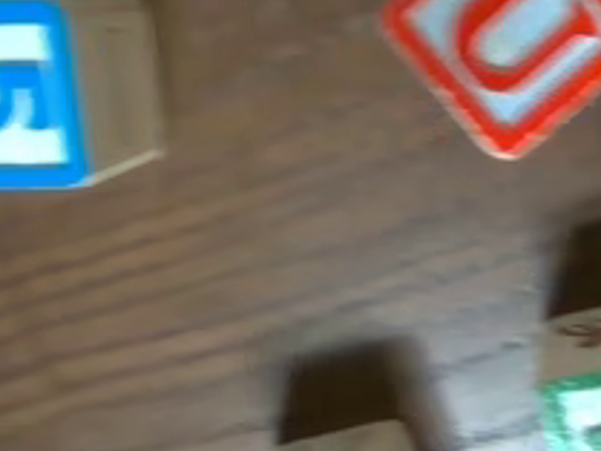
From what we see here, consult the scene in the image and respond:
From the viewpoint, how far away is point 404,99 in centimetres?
17.6

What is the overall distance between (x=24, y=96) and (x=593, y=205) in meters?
0.099

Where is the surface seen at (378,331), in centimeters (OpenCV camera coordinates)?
(1.6, 2.2, 18.9)

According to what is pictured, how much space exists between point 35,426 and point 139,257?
4.8cm

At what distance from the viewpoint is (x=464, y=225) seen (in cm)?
17.8

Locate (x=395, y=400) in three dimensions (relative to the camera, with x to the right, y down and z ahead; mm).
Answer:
(20, 36, 192)

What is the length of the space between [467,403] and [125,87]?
88 millimetres

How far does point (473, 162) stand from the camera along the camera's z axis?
0.574 feet

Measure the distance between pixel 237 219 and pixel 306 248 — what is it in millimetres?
15

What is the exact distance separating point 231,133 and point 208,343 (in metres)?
0.044

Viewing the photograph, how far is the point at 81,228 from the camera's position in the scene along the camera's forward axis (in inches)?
7.94

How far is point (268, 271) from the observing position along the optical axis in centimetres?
19.3

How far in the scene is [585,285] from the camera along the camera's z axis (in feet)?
0.571

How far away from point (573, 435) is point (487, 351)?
3.5 centimetres

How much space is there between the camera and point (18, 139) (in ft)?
0.542

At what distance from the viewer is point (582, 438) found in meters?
0.151

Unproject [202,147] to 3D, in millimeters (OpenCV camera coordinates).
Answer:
(-17, -15, 190)

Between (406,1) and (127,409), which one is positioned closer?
(406,1)

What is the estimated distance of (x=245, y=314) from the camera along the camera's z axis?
0.196m
